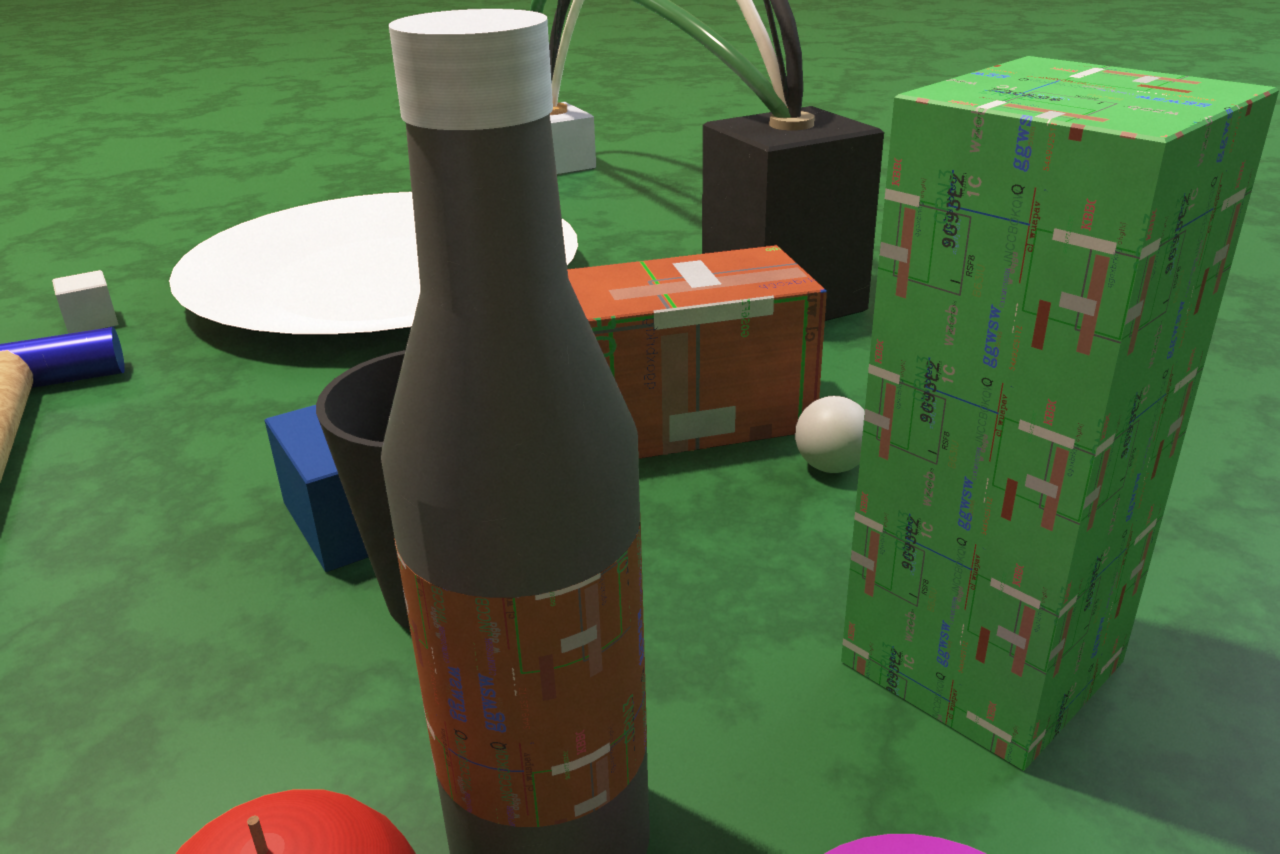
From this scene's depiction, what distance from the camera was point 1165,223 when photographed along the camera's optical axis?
0.812ft

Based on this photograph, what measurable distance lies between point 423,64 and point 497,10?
29 mm

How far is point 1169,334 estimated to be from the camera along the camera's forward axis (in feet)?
0.914

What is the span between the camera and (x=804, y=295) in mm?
479

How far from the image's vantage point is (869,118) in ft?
3.511

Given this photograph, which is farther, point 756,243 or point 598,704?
point 756,243

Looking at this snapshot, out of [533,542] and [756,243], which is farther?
[756,243]

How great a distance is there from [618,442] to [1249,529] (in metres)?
0.336

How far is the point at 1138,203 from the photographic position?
24.0cm

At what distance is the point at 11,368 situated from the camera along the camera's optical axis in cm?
55.0

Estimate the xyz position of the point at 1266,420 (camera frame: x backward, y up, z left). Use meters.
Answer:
(-0.517, 0.003, -0.312)

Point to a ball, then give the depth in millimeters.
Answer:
(831, 434), 463 millimeters

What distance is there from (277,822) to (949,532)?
0.664ft

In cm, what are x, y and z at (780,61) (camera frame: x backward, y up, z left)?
(-57.7, 20.3, -7.8)

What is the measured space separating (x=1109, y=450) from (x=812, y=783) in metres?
0.137

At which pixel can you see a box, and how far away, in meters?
(708,344), 0.478 meters

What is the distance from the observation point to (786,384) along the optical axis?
50.0cm

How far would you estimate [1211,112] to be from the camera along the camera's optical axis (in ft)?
0.820

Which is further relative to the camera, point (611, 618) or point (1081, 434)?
point (1081, 434)
